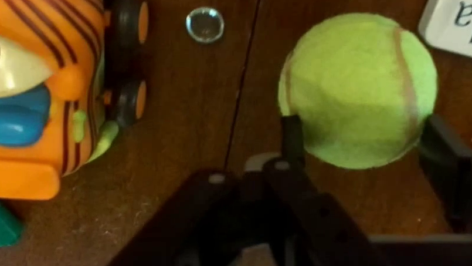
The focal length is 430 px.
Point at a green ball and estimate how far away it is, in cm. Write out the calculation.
Location: (356, 88)
Opposite edges: (321, 161), (392, 19)
Size in the image = √((392 - 321)² + (161 - 19)²) = 159 px
Actual size ≈ 5.9 cm
Depth = focal length × actual size / size in the image = 430 × 5.9 / 159 = 16.0 cm
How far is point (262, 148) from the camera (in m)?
0.266
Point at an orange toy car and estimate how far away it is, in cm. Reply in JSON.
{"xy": [7, 64], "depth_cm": 16.4}
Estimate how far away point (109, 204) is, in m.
0.274
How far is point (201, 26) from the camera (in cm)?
22.5
